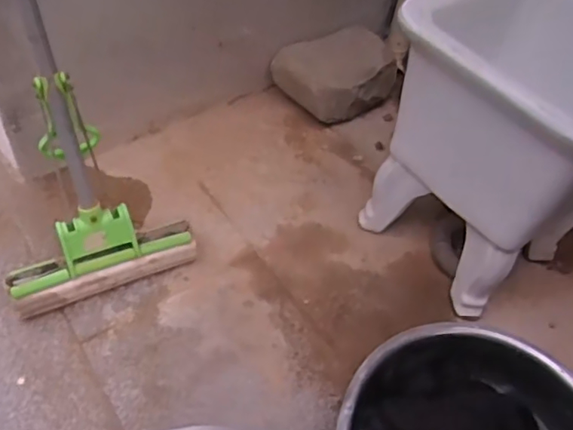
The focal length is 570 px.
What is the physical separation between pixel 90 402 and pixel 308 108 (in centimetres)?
65.0

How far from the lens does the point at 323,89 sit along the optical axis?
1.064 meters

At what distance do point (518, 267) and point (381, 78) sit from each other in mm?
450

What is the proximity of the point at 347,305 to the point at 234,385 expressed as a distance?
0.701 feet

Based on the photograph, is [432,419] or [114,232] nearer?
[432,419]

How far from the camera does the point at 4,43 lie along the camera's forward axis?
0.805 meters

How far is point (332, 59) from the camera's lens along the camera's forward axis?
3.599 ft

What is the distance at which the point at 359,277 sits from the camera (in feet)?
2.994

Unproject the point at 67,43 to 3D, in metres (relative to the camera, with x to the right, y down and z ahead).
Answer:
(-0.330, -0.258, 0.852)

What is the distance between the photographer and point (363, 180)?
104.2 centimetres

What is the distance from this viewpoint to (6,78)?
838mm

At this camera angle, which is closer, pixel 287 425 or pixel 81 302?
pixel 287 425

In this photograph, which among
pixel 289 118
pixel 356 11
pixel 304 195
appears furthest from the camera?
pixel 356 11

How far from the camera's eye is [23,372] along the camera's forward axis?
30.18 inches

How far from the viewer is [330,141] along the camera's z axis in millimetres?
1110

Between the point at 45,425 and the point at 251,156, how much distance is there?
564 millimetres

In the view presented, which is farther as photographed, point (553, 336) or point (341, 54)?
point (341, 54)

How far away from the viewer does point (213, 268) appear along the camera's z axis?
89.6 cm

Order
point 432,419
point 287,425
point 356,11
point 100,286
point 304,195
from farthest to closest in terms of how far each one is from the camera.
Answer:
1. point 356,11
2. point 304,195
3. point 100,286
4. point 287,425
5. point 432,419

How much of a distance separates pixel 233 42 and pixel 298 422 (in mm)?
667

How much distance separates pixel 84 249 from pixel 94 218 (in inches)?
1.93

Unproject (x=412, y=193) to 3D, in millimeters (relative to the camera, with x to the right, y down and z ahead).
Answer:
(189, -32, 849)

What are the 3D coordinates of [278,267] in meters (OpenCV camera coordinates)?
(-0.013, 0.084, 0.910)
